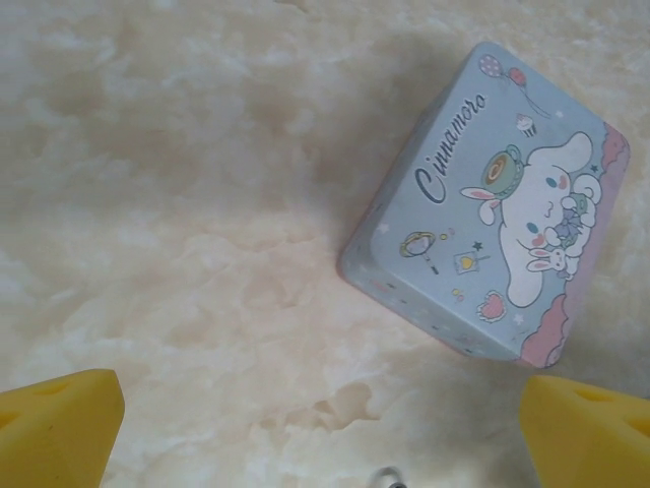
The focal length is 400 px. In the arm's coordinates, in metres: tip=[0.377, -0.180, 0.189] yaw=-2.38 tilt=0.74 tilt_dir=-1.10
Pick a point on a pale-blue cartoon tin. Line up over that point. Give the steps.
Pale-blue cartoon tin: at (488, 224)
Where the gripper would land: (252, 365)
Offset right in the picture ~ 0.123 m
Offset up in the picture ~ 0.079 m
Picture right, in the arm's axes = (cos(yaw), sin(yaw)) = (cos(-2.38), sin(-2.38)) = (-0.724, -0.690)
Picture up, in the arm's axes = (-sin(yaw), cos(yaw)) = (0.690, -0.724)
Move = offset right * picture right + offset up * picture up = 0.123 * (-0.724, -0.690) + 0.079 * (0.690, -0.724) = (-0.035, -0.142) m
Target = tip + move = (0.377, -0.180) + (-0.035, -0.142) = (0.342, -0.322) m
Length of the move = sqrt((-0.035)**2 + (-0.142)**2) = 0.146 m
Lined up already (within 0.02 m)? 0.146 >= 0.02, so no
